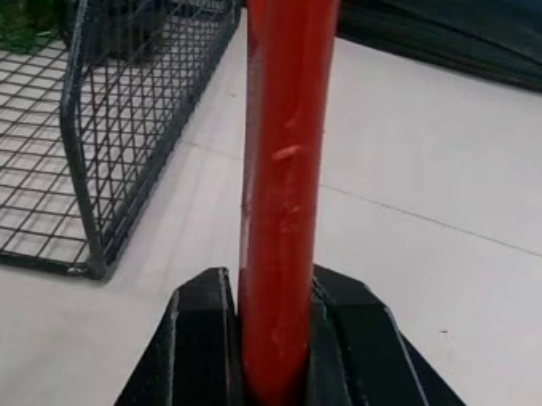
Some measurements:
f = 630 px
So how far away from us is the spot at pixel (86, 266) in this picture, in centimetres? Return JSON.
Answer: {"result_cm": 21.6}
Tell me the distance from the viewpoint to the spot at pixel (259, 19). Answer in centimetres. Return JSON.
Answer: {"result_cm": 6.3}
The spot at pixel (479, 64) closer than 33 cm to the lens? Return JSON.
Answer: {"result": false}
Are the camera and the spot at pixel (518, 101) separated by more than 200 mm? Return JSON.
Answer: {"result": true}
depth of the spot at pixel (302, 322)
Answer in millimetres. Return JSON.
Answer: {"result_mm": 69}
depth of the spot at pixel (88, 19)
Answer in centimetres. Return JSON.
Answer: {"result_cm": 14.7}
